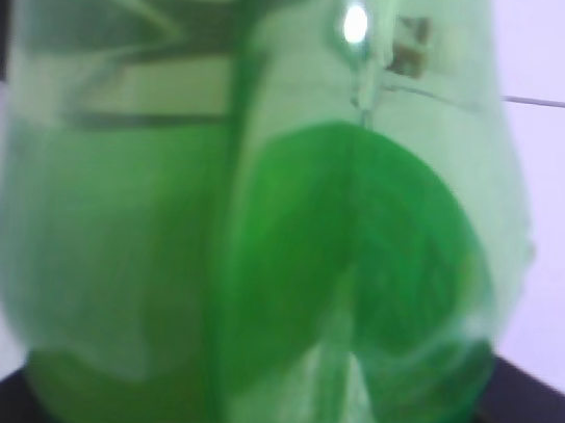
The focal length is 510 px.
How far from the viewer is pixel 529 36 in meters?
0.31

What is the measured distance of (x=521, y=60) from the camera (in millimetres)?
318

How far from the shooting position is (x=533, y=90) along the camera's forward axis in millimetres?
319

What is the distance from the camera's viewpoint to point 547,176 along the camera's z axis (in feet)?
1.04

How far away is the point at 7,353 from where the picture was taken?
7.91 inches

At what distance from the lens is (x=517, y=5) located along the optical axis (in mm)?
312

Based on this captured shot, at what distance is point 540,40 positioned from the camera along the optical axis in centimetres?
31.2

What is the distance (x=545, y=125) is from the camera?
31.6 cm

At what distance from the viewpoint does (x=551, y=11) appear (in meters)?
0.31
